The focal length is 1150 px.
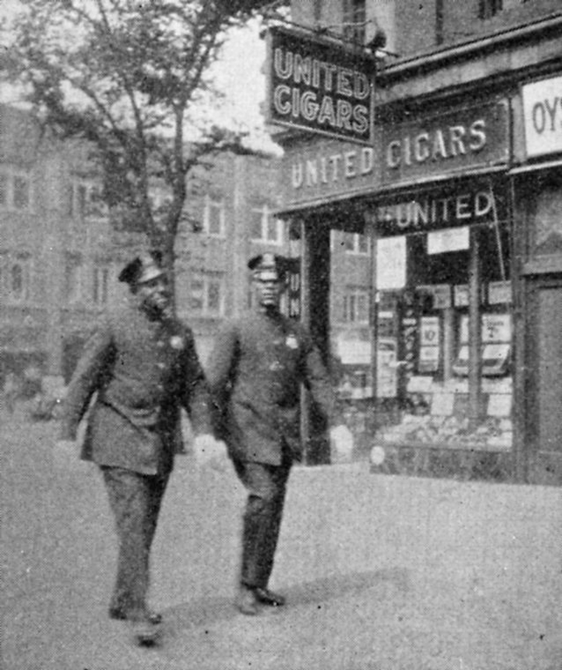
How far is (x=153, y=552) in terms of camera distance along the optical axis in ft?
26.6

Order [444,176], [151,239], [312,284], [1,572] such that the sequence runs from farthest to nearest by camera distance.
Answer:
[151,239] → [312,284] → [444,176] → [1,572]

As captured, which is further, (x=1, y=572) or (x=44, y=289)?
(x=44, y=289)

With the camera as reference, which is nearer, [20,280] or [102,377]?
[102,377]

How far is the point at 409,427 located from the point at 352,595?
6820mm

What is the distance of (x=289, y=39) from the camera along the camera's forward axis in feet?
39.6

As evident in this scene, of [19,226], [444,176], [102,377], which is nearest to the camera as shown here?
[102,377]

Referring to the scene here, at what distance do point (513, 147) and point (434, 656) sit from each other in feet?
25.3

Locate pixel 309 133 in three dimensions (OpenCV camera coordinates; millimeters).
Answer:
(334, -2370, 13578)

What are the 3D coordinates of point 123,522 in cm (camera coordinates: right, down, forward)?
(-79, 94, 581)

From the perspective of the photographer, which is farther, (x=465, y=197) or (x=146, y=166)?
(x=146, y=166)

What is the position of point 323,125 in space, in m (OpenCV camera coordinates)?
(0.46, -2.24, 12.38)

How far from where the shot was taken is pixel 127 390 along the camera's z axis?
5926 mm

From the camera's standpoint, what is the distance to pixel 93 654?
5.29m

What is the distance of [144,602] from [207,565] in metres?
2.01

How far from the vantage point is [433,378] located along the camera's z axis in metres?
13.5

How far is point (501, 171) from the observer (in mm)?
12094

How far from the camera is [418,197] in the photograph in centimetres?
1326

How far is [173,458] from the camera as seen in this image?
20.1ft

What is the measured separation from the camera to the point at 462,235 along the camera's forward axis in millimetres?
12820

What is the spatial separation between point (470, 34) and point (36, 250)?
31.0m

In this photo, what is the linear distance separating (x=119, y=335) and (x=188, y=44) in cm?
1246

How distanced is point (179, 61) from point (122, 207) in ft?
14.9
